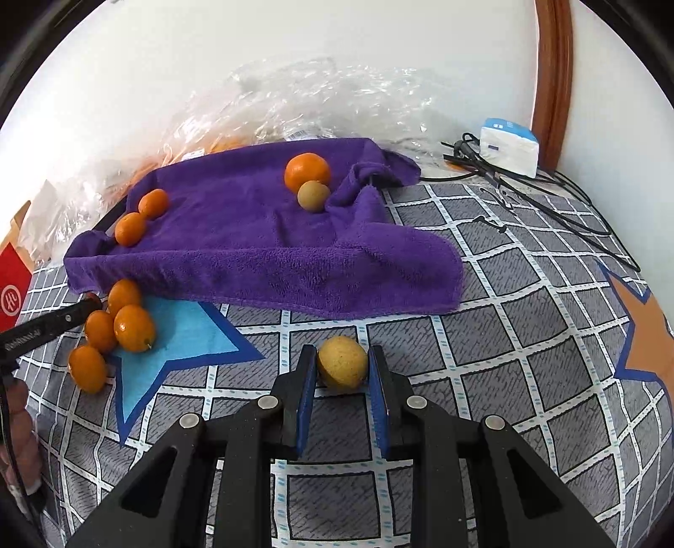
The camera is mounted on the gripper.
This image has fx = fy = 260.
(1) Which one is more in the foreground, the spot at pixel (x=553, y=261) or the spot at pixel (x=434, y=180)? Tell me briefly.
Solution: It looks like the spot at pixel (x=553, y=261) is nearer.
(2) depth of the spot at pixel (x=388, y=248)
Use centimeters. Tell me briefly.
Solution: Looks like 12.9cm.
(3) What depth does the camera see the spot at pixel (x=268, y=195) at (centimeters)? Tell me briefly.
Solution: About 24.0cm.
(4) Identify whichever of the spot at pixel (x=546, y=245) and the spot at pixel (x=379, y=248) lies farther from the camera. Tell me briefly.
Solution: The spot at pixel (x=546, y=245).
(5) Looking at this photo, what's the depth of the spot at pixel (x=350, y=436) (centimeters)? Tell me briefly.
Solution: Around 10.1cm.
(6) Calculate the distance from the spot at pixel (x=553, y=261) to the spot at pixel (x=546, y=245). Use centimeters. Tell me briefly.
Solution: My estimate is 2.3cm.
